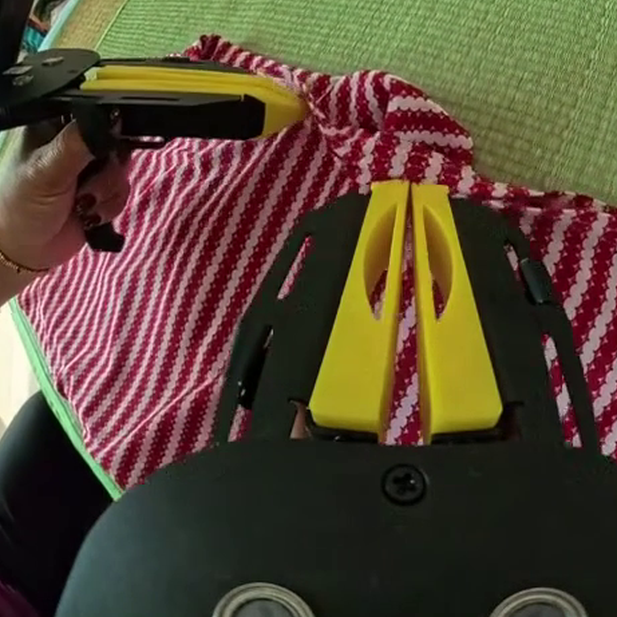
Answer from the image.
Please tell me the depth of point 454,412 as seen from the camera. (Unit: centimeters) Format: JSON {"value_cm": 6.5}
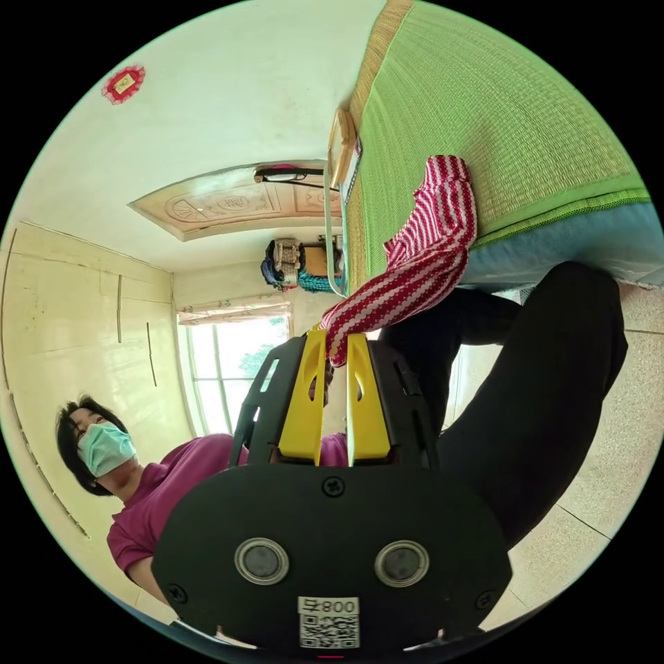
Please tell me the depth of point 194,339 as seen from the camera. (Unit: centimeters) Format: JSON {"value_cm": 331.3}
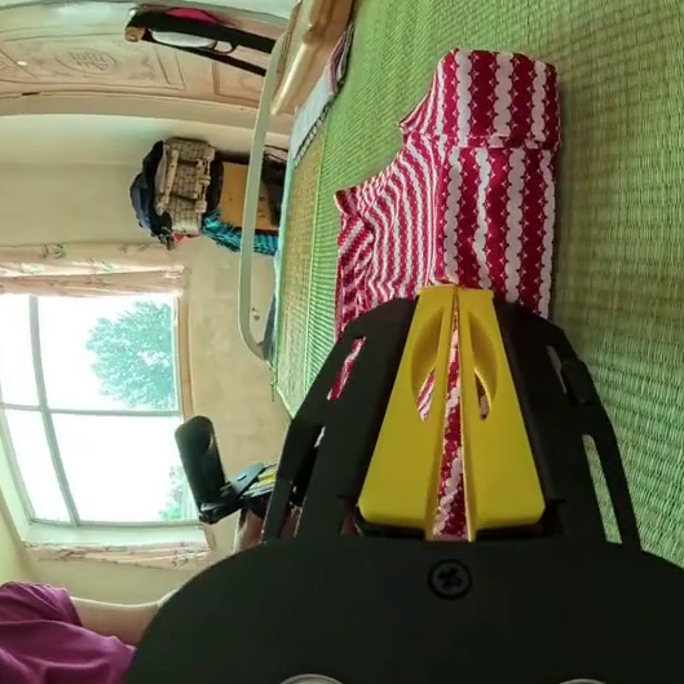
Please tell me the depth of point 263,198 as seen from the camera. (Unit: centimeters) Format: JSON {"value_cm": 230.4}
